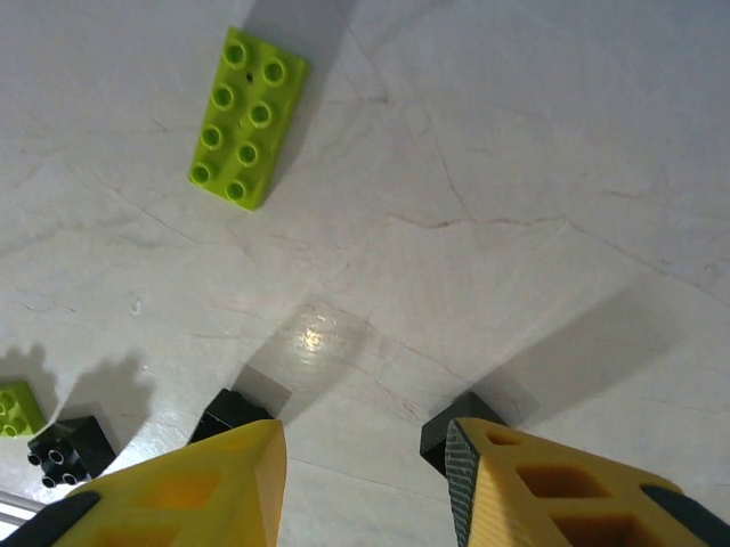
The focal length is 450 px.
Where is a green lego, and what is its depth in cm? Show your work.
Position in the image: (259, 76)
Edge pixels: (219, 195), (270, 45)
Size in pixels = √((270 − 219)² + (195 − 45)²) = 158 px
Physical size ≈ 6.2 cm
Depth = focal length × physical size ÷ size in pixels = 450 × 6.2 ÷ 158 = 17.7 cm
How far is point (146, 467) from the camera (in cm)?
7.0
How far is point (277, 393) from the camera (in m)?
0.229
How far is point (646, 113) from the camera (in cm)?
15.7
